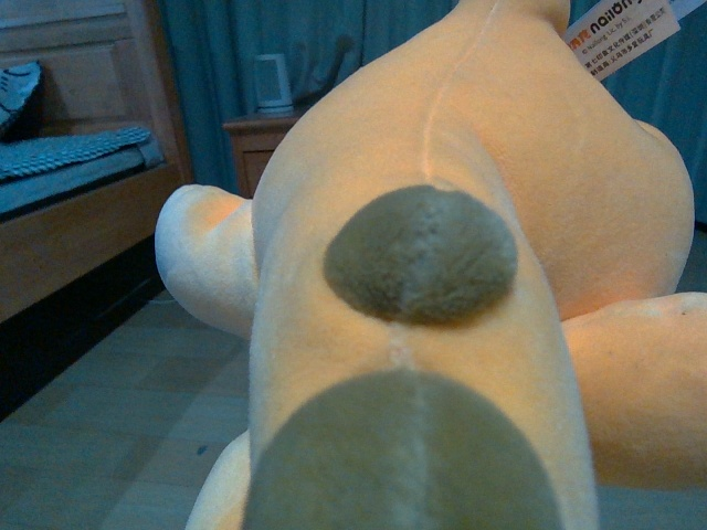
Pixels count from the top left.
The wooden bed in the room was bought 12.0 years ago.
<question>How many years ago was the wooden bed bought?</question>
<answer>12.0 years</answer>
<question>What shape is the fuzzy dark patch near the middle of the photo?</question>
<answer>A rounded oval</answer>
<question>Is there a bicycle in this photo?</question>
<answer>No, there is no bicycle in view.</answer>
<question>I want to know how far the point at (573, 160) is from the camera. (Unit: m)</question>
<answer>Roughly 0.096 m</answer>
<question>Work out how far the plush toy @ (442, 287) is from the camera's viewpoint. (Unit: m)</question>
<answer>Roughly 0.060 m</answer>
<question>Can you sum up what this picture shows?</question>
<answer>A large, pale orange plush toy with dark patches fills the view in a dim room with a wooden bed and blue-green curtains behind it.</answer>
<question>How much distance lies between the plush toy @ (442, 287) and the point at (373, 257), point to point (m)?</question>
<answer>Roughly 0.011 m</answer>
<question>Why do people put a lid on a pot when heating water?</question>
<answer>A lid keeps heat in, so the water boils sooner.</answer>
